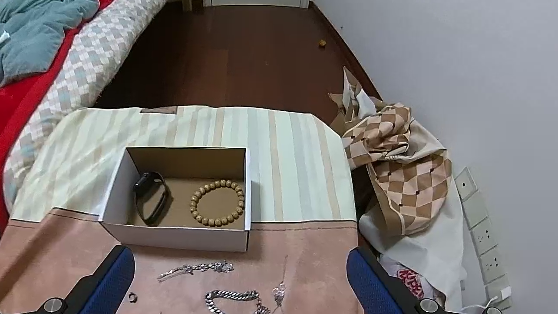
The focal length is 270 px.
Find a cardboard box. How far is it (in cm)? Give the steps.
Location: (185, 168)
Edge pixels: (174, 248), (176, 147)
Size in the image = √((176 − 174)² + (248 − 147)²) = 101 px
True size ≈ 13.4 cm
Distance = focal length × true size / size in the image = 270 × 13.4 / 101 = 35.8 cm
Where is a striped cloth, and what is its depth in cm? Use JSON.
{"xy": [301, 172], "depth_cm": 41.2}
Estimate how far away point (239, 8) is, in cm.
196.0
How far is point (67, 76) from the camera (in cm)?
56.8
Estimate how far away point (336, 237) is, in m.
0.349
